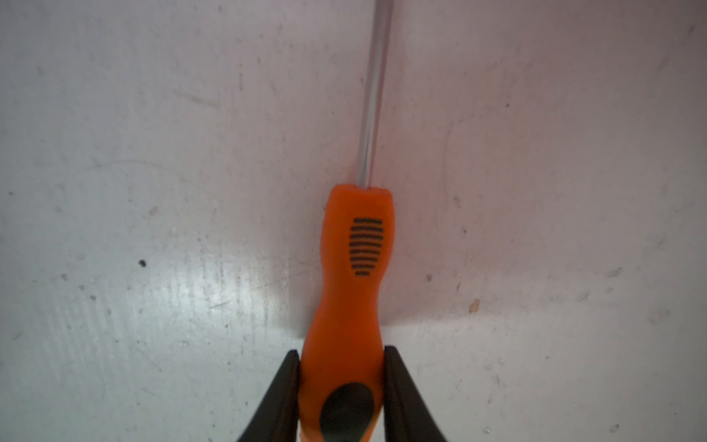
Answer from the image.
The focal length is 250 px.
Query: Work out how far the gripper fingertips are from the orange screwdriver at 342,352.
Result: 2.2 centimetres
